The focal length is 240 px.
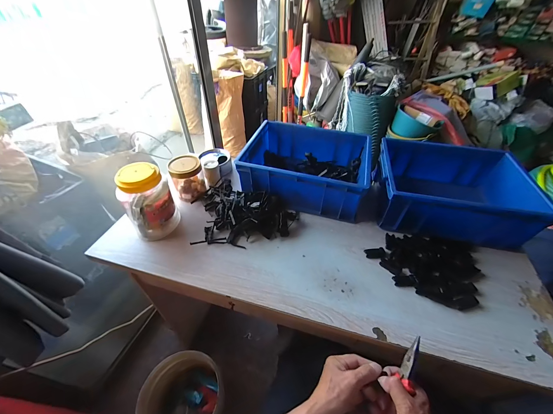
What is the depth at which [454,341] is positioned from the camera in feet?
1.404

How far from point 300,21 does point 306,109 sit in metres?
0.582

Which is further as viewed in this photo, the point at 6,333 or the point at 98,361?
the point at 98,361

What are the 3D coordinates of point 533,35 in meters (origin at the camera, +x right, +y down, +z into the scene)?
(1.626, -1.085, 1.497)

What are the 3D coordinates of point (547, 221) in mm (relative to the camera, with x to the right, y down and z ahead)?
(532, 29, 466)

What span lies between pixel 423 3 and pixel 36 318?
2771 mm

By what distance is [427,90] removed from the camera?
1652mm

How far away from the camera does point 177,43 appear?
85.20 inches

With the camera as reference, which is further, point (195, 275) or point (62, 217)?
point (62, 217)

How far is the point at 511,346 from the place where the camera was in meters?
0.420

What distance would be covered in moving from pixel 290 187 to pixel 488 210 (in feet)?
1.407

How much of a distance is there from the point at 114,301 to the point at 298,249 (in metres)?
1.069

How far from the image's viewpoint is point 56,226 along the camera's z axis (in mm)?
956

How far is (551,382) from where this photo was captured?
38.3 centimetres

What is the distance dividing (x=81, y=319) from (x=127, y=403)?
40.0 cm

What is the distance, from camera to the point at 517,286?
502 mm

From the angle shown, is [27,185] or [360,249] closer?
[360,249]

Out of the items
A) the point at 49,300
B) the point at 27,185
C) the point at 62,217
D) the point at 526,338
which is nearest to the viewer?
the point at 526,338

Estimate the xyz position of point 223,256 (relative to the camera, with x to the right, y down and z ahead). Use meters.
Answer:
(-0.123, 0.114, 0.548)

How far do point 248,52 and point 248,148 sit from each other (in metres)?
2.037

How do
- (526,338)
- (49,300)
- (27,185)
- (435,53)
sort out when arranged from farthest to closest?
(435,53) > (27,185) > (49,300) > (526,338)

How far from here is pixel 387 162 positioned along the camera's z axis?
60.5 cm

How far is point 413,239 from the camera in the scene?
0.580m
